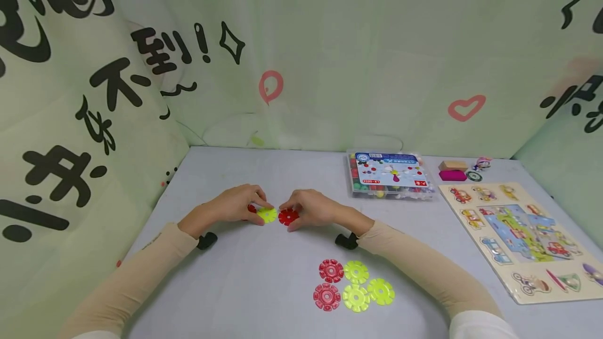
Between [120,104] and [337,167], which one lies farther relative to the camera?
[337,167]

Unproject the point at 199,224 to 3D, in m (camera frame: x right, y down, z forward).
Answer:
(-0.170, 0.113, 0.419)

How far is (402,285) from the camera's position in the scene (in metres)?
0.433

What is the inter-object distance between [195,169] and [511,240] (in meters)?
0.783

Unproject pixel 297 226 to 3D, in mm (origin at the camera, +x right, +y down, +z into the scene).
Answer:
(9, 135, 491)

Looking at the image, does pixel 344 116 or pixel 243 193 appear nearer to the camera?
pixel 243 193

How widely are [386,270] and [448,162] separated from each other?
15.49 inches

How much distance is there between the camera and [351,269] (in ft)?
1.490

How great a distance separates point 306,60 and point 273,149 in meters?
0.300

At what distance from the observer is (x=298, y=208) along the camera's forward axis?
55.1 cm

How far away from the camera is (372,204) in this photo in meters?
0.567

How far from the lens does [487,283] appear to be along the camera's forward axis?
44.7 cm

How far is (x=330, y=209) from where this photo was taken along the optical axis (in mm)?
446

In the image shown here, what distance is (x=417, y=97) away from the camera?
0.553 metres

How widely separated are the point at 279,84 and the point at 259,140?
0.194 metres

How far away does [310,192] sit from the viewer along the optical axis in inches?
19.12

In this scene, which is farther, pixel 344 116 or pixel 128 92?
pixel 344 116

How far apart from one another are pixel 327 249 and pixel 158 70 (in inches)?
23.58

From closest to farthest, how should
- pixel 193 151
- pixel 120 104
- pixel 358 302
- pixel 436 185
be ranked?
pixel 358 302, pixel 120 104, pixel 436 185, pixel 193 151

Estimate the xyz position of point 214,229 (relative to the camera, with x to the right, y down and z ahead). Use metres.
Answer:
(-0.169, 0.143, 0.493)

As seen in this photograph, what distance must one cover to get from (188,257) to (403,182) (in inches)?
20.47

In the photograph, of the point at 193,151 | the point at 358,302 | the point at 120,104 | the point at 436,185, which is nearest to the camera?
the point at 358,302

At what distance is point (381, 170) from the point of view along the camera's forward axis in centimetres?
59.6
